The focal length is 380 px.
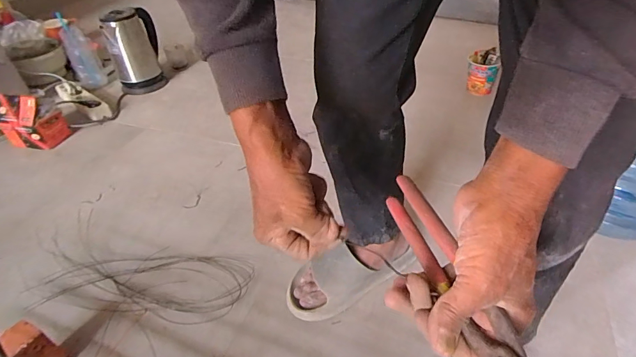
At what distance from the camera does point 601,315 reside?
615mm

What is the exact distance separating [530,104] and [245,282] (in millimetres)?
605

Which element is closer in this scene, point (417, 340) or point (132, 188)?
point (417, 340)

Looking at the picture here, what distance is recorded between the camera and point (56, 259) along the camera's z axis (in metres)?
0.800

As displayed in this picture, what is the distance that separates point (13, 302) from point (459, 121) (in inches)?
43.76

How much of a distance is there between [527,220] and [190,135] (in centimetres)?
104.4

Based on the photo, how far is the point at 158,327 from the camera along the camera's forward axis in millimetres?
681

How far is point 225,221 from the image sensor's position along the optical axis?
0.849 meters

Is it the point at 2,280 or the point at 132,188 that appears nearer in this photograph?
the point at 2,280

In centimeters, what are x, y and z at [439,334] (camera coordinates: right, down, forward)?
(8.2, 10.4, 25.2)

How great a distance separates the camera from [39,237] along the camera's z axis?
840 millimetres

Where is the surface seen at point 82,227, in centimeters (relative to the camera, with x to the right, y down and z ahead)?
(-49.4, 10.2, 85.8)

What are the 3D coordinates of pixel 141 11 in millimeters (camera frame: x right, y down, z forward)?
(-569, -546, 1271)

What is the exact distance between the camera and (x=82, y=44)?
136.5cm

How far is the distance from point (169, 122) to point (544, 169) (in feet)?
3.735

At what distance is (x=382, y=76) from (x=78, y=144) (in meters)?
1.038

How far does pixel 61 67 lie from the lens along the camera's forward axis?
4.612ft

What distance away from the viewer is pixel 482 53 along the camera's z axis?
115.1 centimetres

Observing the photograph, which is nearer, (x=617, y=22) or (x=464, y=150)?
(x=617, y=22)

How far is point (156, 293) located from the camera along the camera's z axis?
0.729 m

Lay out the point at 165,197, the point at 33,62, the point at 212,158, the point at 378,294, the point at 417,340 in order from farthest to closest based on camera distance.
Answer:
the point at 33,62 → the point at 212,158 → the point at 165,197 → the point at 378,294 → the point at 417,340

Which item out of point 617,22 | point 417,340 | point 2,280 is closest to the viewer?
point 617,22

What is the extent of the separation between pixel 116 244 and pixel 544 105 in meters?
0.835
